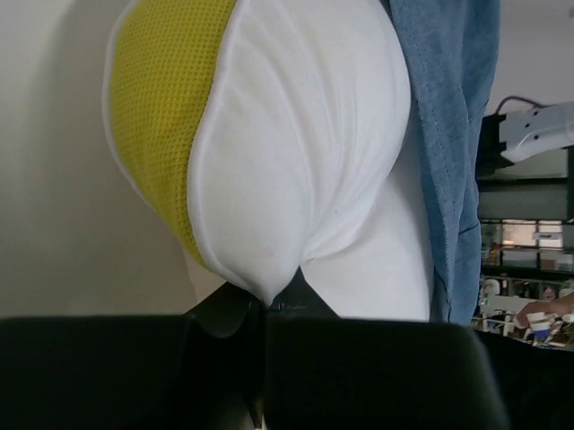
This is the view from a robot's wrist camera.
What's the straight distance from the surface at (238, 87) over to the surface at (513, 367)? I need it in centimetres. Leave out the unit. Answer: 109.5
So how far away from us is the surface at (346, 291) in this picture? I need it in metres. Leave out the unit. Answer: 0.162
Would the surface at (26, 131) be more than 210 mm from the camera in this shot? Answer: no
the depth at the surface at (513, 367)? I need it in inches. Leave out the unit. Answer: 35.7
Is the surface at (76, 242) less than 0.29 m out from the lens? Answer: yes
